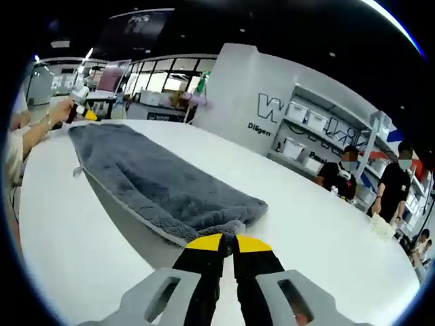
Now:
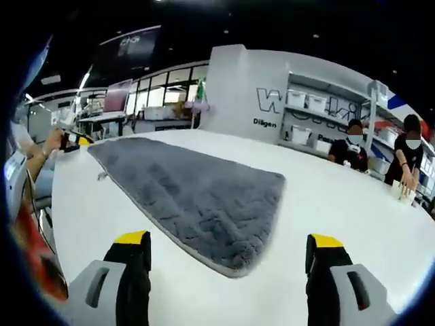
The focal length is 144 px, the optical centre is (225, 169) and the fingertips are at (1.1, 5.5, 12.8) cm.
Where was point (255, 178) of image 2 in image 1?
[229, 198]
